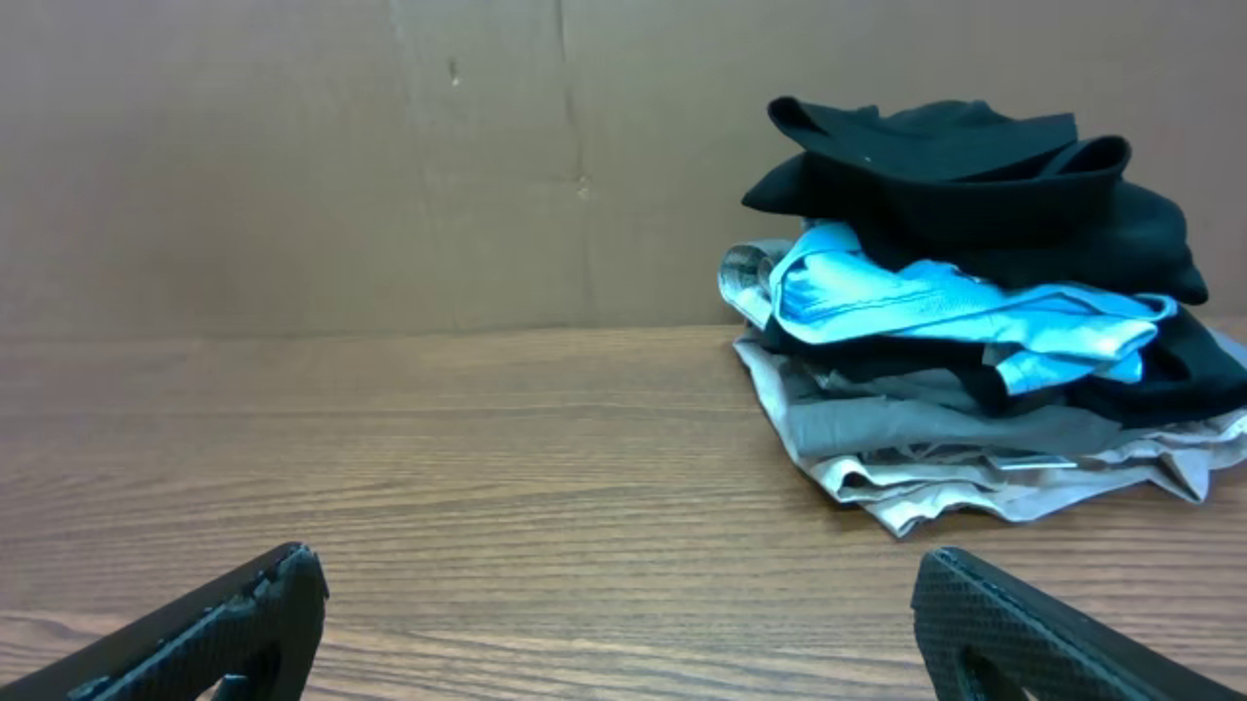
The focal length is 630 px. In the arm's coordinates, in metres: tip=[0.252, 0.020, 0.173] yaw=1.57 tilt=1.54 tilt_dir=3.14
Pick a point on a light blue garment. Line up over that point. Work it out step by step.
Light blue garment: pixel (1066, 332)
Where the gripper would land: below the picture
Gap right in the picture ~ 0.222 m
Gap up in the picture ~ 0.219 m
Picture right, in the arm's axes = (cos(yaw), sin(yaw)) = (cos(1.57), sin(1.57)) = (0.001, 1.000)
Picture up, in the arm's axes = (-sin(yaw), cos(yaw)) = (-1.000, 0.001)
Move = gap right * picture right + gap up * picture up = 0.222 * (0.001, 1.000) + 0.219 * (-1.000, 0.001) = (-0.219, 0.222) m
Goal = tip + move = (0.252, 0.020) + (-0.219, 0.222) = (0.033, 0.242) m
Length of the move = sqrt((-0.219)**2 + 0.222**2) = 0.312 m
Lined up before moving (within 0.02 m)? 0.312 >= 0.02, so no
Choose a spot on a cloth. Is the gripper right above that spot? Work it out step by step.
Cloth: pixel (967, 187)
Where the gripper would land: below the picture
Gap right in the picture ~ 0.163 m
Gap up in the picture ~ 0.226 m
Picture right, in the arm's axes = (cos(yaw), sin(yaw)) = (cos(1.57), sin(1.57)) = (0.001, 1.000)
Picture up, in the arm's axes = (-sin(yaw), cos(yaw)) = (-1.000, 0.001)
Move = gap right * picture right + gap up * picture up = 0.163 * (0.001, 1.000) + 0.226 * (-1.000, 0.001) = (-0.226, 0.163) m
Goal = tip + move = (0.252, 0.020) + (-0.226, 0.163) = (0.026, 0.183) m
Length of the move = sqrt((-0.226)**2 + 0.163**2) = 0.279 m
Lined up (within 0.02 m)? 0.279 >= 0.02, so no
